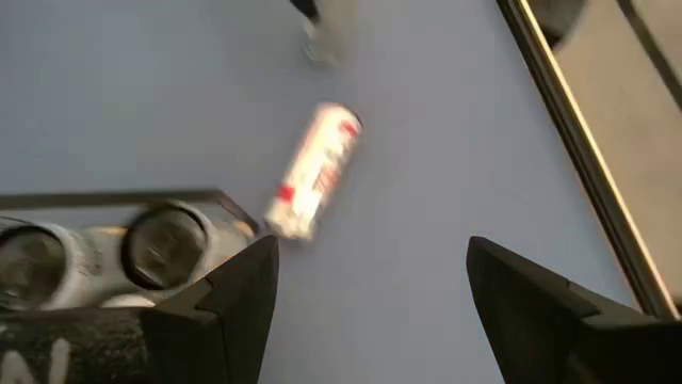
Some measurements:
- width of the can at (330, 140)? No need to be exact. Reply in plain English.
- About 54 mm, judging by the image.
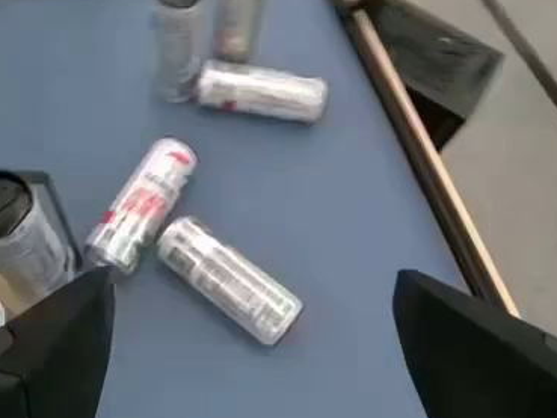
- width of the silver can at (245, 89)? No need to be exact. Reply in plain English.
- About 56 mm, judging by the image.
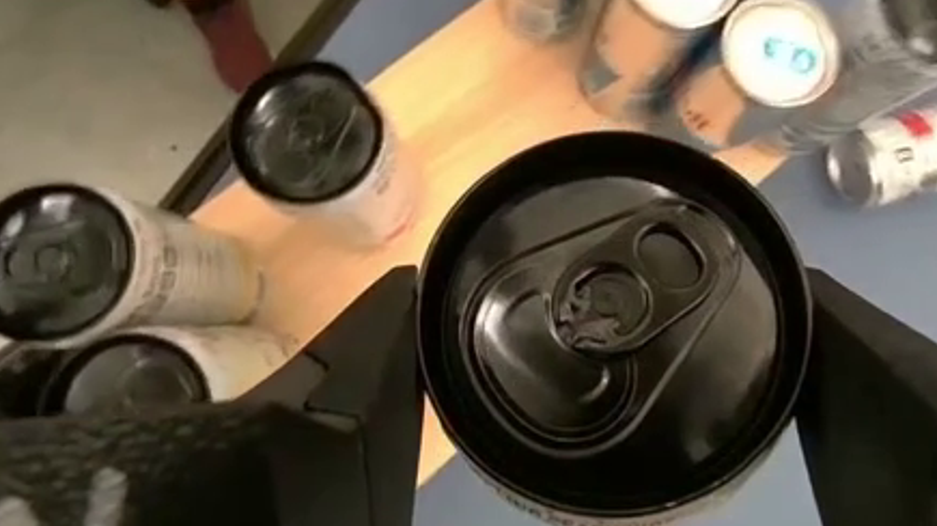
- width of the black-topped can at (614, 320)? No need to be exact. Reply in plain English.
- About 52 mm, judging by the image.
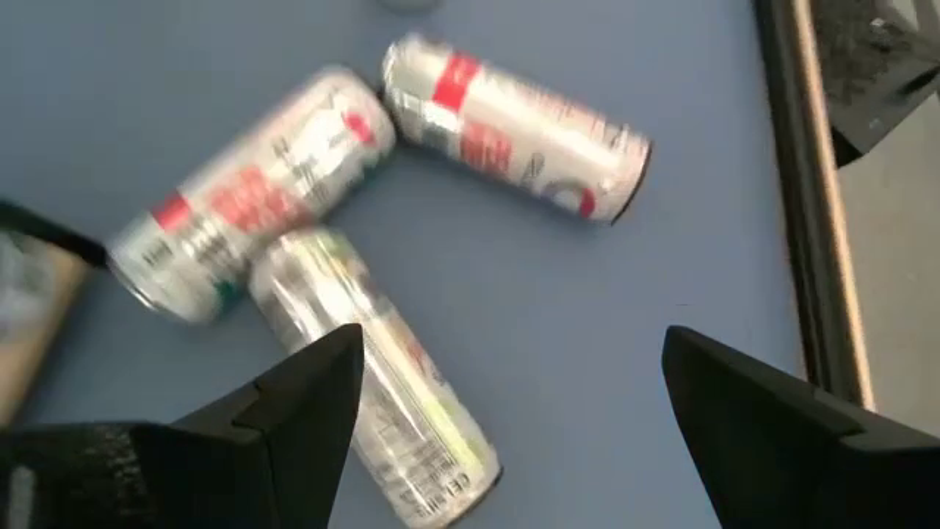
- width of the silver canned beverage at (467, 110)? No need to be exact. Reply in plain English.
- About 54 mm, judging by the image.
